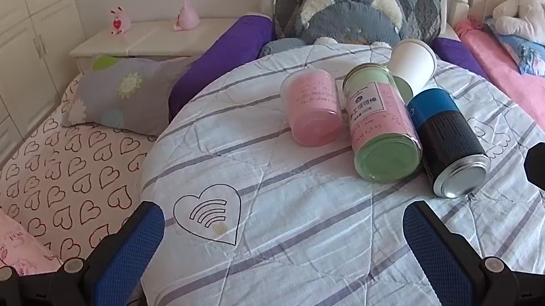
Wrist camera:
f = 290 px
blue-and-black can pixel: x=448, y=142
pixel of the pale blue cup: Not in this picture
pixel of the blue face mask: Not found
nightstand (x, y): x=147, y=42
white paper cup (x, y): x=413, y=63
